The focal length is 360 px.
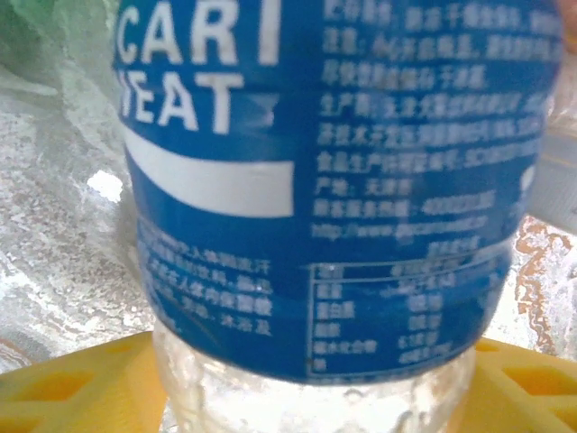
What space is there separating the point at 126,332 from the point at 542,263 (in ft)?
0.460

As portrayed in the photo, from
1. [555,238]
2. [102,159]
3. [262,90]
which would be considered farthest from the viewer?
[555,238]

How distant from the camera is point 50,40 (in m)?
0.080

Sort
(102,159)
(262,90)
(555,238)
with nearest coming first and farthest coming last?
1. (262,90)
2. (102,159)
3. (555,238)

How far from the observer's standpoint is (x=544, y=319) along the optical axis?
13.0 centimetres

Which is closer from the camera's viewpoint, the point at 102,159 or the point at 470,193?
the point at 470,193

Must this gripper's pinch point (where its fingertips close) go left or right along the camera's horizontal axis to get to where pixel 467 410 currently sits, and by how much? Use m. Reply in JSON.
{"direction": "right", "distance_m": 0.035}

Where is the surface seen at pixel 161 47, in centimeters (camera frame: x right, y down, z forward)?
(-2.0, -2.5, 5.2)

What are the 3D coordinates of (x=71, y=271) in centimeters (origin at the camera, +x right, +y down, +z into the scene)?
(-6.4, 1.6, 10.1)

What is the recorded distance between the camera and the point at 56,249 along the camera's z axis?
0.098 m

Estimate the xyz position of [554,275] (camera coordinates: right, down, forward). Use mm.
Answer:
(92, 21, 123)

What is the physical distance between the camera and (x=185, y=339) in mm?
63

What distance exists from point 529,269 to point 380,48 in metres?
0.109

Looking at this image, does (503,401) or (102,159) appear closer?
(503,401)

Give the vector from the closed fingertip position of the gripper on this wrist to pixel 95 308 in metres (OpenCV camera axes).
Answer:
(-0.061, -0.007, 0.013)

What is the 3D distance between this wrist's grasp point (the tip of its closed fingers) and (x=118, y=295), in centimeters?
5.6

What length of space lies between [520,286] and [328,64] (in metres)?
0.116

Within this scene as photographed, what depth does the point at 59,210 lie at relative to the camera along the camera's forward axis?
94 millimetres

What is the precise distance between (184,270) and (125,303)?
60 millimetres

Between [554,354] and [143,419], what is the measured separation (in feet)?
0.491

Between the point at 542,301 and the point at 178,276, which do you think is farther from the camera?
the point at 542,301

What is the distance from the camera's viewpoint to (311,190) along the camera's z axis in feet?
0.167

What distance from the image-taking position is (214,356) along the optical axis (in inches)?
2.40

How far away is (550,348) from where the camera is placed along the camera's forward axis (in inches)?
5.37

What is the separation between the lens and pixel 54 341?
109 mm

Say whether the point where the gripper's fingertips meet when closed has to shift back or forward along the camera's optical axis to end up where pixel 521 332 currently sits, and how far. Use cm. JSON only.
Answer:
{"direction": "forward", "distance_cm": 3.9}

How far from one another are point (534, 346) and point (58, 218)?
0.169 m
